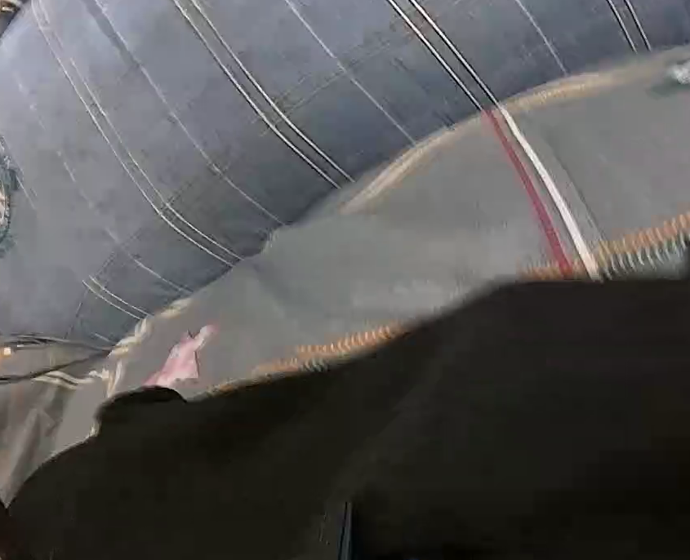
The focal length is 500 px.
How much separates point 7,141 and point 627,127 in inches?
26.38

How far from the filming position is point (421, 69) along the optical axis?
0.407 m

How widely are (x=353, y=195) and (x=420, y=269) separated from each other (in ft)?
0.521

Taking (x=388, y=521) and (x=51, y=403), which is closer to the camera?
(x=388, y=521)

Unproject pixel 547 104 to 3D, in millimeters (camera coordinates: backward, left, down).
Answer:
(-316, -136, -128)

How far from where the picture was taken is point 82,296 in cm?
58.8

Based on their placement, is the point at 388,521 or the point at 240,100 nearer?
the point at 388,521

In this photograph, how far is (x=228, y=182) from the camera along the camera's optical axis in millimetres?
490

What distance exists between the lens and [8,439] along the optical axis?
1.662 feet

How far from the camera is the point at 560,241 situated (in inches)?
7.97

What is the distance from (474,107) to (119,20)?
0.371 metres

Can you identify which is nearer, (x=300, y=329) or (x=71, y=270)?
(x=300, y=329)

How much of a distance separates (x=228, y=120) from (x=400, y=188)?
0.693ft

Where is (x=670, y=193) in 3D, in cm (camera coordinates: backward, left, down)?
(-17.9, -13.5, -4.3)

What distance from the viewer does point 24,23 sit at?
47.8 centimetres

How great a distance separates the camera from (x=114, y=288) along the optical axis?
57.3cm

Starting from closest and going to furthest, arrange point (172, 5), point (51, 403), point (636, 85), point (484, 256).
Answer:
point (484, 256) < point (636, 85) < point (172, 5) < point (51, 403)

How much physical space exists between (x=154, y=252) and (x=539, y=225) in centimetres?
44.0

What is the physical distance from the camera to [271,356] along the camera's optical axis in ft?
0.935

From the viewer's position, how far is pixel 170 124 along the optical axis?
18.74 inches

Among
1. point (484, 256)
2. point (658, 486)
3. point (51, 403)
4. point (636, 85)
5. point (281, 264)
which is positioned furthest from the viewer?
point (51, 403)

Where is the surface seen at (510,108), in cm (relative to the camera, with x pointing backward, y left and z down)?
(-34.2, -11.8, -13.0)

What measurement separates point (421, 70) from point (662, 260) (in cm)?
30.6
